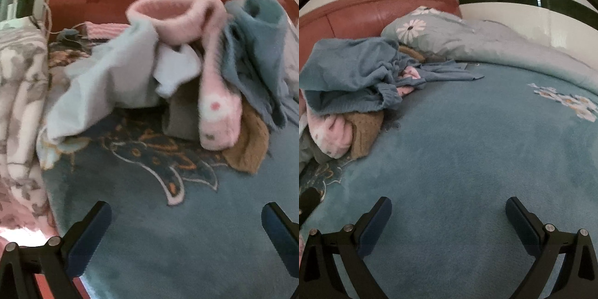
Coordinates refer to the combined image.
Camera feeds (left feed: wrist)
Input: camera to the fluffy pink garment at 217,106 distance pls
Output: 156 millimeters.
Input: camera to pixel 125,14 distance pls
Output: 440 millimeters.
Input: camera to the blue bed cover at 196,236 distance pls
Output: 128 millimeters.
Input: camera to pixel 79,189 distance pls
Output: 149 millimeters.
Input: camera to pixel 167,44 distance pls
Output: 161 millimeters.
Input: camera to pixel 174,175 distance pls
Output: 169 millimeters.
